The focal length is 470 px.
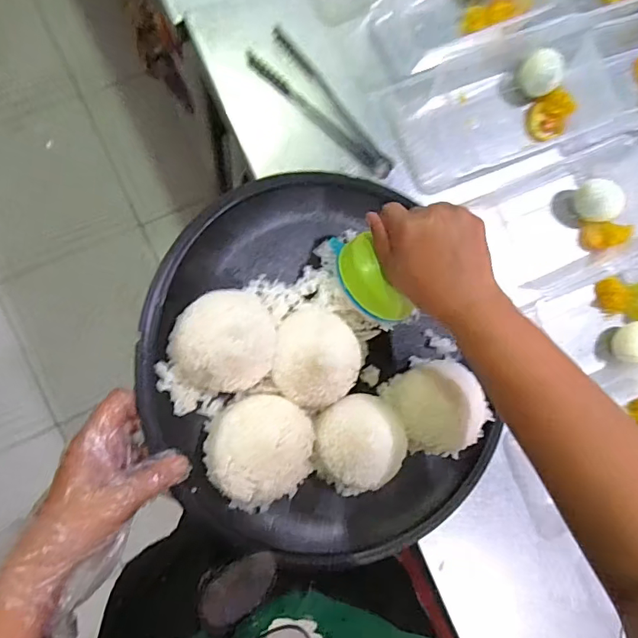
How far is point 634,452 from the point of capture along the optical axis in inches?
10.73

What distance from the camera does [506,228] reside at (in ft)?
1.774

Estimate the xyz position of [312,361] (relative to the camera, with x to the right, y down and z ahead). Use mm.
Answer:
(-5, 34, 376)

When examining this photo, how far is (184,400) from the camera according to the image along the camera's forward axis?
37.8 centimetres

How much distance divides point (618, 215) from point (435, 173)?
0.197 meters

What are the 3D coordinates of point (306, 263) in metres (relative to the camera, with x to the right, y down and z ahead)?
(-0.012, -0.053, 0.448)

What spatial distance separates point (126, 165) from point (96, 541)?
1280 millimetres

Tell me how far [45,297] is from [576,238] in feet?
4.280

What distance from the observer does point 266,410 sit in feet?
1.224

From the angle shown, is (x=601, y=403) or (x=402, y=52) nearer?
(x=601, y=403)

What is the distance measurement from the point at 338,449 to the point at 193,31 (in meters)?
0.434

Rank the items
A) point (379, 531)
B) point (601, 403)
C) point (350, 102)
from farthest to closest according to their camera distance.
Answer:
1. point (350, 102)
2. point (379, 531)
3. point (601, 403)

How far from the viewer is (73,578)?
289 millimetres

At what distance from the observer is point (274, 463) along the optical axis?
1.186 ft

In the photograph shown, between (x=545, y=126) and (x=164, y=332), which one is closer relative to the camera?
(x=164, y=332)

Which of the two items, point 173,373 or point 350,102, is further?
point 350,102

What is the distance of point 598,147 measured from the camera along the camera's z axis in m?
0.506

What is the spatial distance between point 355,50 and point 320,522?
0.470 metres

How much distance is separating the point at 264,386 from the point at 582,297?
36.9cm

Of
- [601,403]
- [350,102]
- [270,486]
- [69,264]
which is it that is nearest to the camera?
[601,403]

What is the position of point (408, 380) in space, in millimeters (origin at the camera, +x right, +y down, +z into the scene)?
(84, 58, 445)

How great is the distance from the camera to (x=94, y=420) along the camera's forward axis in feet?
1.097

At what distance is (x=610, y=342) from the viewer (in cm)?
50.6
